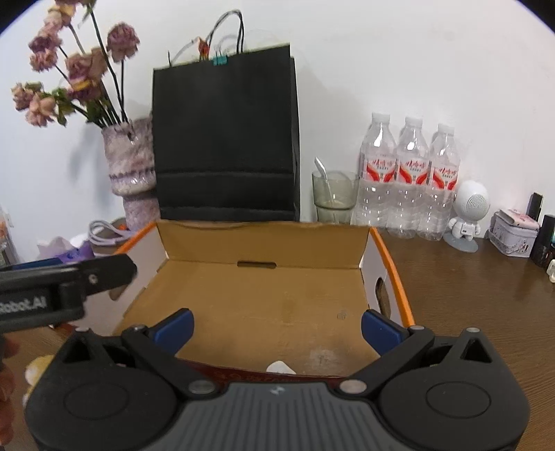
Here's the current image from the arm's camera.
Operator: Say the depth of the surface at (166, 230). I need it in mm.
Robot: 373 mm.
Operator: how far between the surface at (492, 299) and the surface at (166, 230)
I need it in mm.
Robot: 514 mm.
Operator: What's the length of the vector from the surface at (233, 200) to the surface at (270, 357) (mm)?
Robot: 264 mm.
